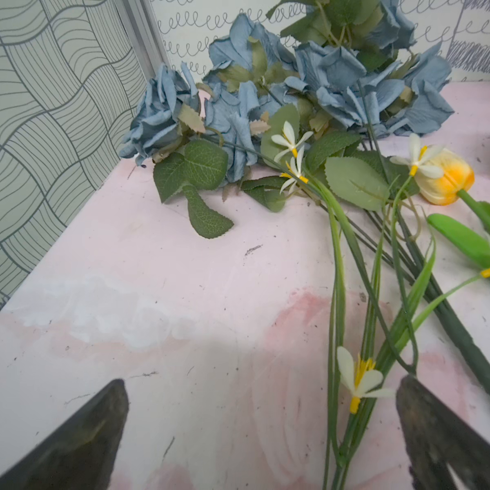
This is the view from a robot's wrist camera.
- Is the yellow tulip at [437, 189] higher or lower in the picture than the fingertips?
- higher
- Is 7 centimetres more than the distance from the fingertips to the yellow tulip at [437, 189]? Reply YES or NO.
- NO
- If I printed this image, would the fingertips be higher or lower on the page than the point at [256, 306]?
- lower
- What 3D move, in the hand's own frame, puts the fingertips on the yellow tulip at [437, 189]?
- 12.4 centimetres to the right, 2.9 centimetres up, 12.5 centimetres forward
